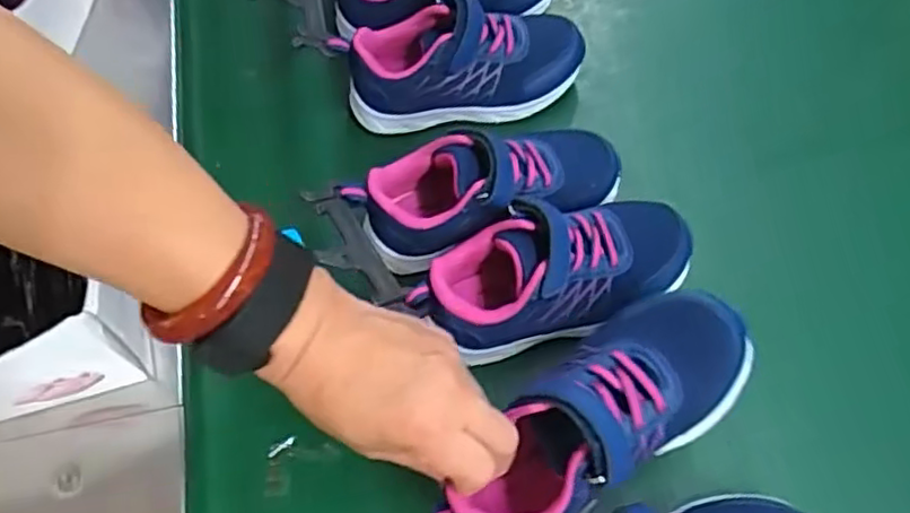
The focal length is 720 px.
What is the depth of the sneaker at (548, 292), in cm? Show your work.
Opposite edges: (440, 327), (673, 207)
Real size parallel to the image plane ≈ 15.9 cm
Apparent size = √((673 - 440)² + (327 - 207)²) = 262 px
Depth = focal length × real size / apparent size = 720 × 15.9 / 262 = 43.7 cm
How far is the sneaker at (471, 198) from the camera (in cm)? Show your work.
Opposite edges: (365, 230), (607, 140)
Real size parallel to the image plane ≈ 16.5 cm
Apparent size = √((607 - 365)² + (230 - 140)²) = 258 px
Depth = focal length × real size / apparent size = 720 × 16.5 / 258 = 46.0 cm
